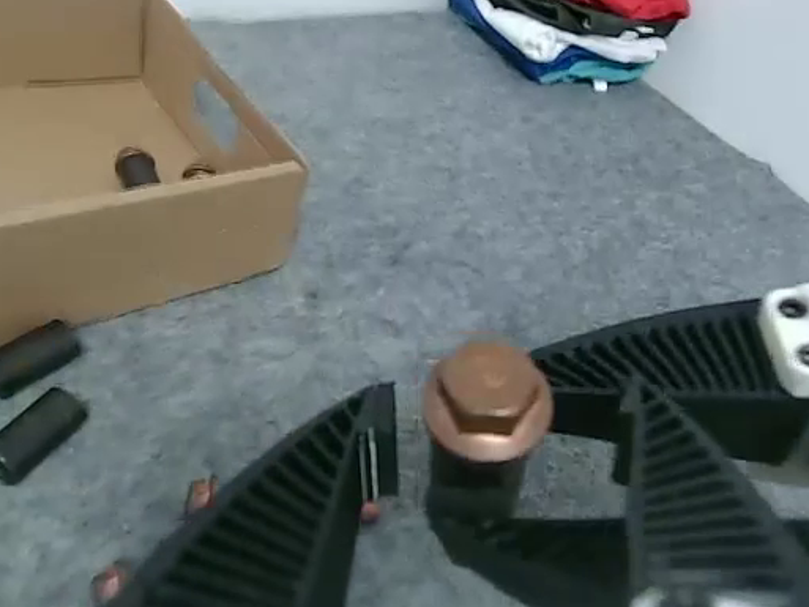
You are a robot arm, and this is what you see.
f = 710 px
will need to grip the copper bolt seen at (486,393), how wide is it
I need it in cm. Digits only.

2.1

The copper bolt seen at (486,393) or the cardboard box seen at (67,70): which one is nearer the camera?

copper bolt

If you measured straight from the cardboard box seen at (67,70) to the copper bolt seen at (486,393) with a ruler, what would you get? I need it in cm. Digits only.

41.0

